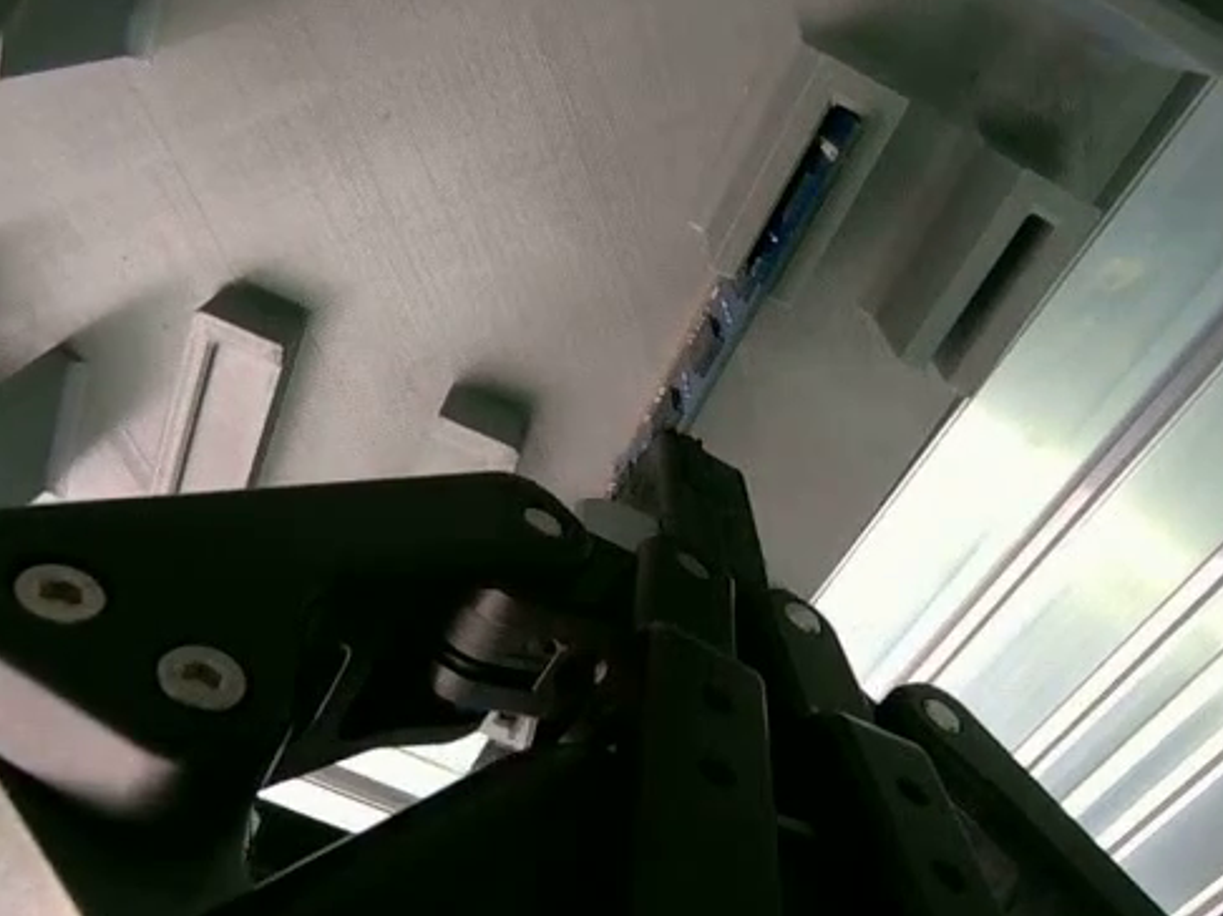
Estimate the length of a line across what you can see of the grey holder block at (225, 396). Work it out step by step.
Physical span ≈ 1.9 cm
Opposite edges: (176, 380), (276, 413)
Span in the image = √((276 − 176)² + (413 − 380)²) = 105 px
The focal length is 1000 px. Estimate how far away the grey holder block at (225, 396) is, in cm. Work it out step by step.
Depth = focal length × physical span / span in the image = 1000 × 1.9 / 105 = 18.1 cm
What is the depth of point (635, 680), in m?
0.096
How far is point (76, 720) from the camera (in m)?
0.069
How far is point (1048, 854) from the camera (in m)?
0.107
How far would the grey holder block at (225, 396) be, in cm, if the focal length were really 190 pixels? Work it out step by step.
Depth = focal length × physical span / span in the image = 190 × 1.9 / 105 = 3.4 cm
